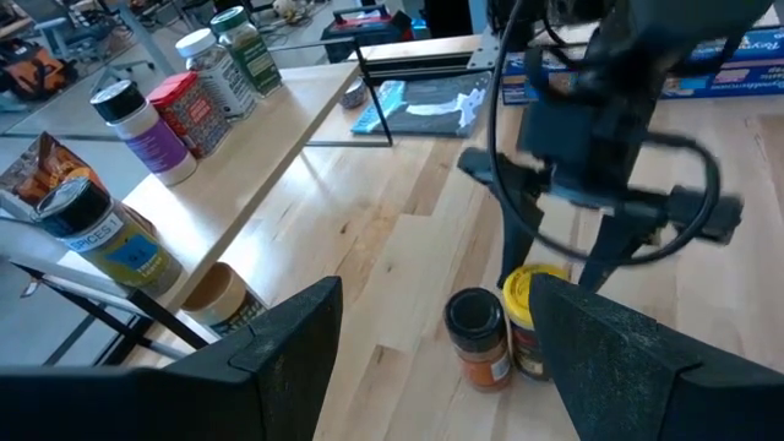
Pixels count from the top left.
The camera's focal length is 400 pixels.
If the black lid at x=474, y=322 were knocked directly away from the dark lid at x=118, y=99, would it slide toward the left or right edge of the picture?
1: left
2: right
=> 2
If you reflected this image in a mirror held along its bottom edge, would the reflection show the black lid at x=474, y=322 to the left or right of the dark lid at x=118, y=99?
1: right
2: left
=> 1
